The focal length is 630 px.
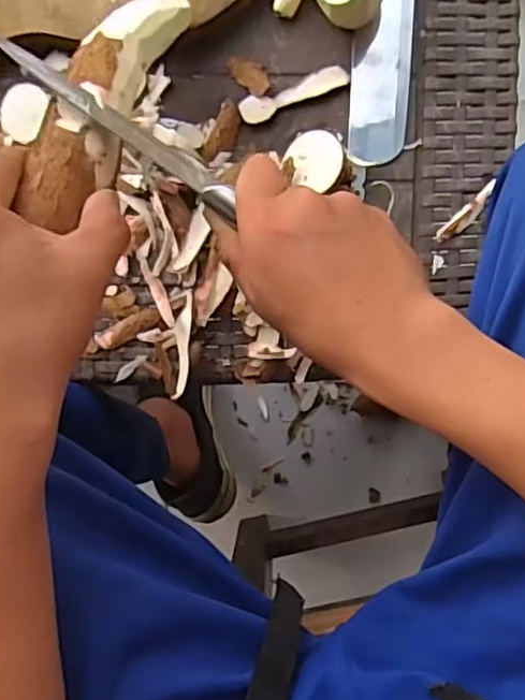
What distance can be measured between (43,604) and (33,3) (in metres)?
0.350

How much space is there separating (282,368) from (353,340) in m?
0.143

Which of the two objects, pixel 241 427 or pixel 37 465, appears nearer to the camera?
pixel 37 465

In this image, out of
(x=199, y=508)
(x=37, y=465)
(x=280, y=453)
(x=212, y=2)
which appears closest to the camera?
(x=37, y=465)

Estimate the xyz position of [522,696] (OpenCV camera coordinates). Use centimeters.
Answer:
(13.2, 17.7, 29.3)

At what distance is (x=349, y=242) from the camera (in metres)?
0.286

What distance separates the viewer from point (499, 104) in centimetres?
41.7

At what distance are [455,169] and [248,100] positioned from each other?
0.139 m

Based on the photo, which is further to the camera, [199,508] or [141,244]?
[199,508]

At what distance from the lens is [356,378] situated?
288mm

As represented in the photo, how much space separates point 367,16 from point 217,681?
394 mm

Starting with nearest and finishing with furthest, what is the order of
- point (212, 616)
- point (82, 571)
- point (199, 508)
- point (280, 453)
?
point (82, 571) < point (212, 616) < point (199, 508) < point (280, 453)

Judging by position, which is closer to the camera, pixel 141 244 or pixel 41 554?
pixel 41 554

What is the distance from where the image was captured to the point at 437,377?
10.54 inches

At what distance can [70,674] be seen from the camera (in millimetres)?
287

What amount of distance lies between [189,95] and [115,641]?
0.330 meters

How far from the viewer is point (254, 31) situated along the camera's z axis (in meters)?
0.428

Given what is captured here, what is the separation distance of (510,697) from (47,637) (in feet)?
0.748

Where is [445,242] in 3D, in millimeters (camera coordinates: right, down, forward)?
(120, -69, 412)

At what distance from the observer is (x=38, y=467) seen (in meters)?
0.262

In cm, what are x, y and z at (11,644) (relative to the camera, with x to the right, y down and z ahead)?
(-10.1, 12.0, 25.4)

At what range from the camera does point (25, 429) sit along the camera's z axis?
10.01 inches

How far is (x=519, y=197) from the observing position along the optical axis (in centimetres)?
33.9
